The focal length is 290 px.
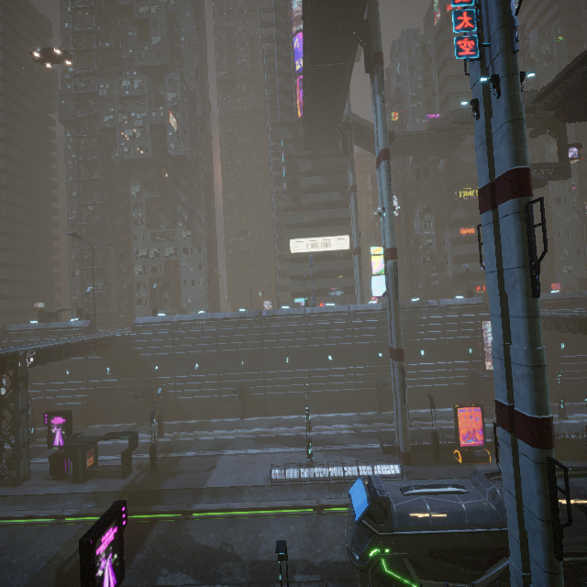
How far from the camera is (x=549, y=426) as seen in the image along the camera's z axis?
10.4m

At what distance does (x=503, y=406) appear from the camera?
39.1 ft

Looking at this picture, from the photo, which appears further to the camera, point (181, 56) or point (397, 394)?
point (181, 56)

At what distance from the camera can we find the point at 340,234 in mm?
50312

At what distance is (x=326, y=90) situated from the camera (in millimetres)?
36844

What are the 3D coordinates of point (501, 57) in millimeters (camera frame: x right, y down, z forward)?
(7803, -8870, 11023)

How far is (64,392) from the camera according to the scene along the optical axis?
130ft

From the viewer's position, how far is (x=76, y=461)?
2603 cm

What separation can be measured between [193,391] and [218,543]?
21.4 metres

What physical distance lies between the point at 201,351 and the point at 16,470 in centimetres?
1969

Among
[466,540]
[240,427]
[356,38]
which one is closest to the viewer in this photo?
[466,540]

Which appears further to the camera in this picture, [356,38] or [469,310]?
[469,310]

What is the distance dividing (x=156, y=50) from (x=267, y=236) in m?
42.6

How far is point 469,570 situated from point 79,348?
128ft

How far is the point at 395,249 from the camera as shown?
2620cm

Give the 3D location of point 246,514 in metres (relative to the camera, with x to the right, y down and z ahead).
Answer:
(-3.57, 16.66, 22.17)

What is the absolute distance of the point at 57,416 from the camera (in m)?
27.1

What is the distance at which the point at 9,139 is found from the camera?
187 feet

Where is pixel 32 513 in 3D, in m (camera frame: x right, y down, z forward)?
(-20.38, 17.16, 22.92)

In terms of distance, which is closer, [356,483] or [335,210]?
[356,483]

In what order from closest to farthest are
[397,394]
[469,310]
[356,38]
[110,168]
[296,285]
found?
[397,394], [356,38], [469,310], [296,285], [110,168]

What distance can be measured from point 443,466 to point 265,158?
7782 cm

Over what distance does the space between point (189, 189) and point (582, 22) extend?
254ft
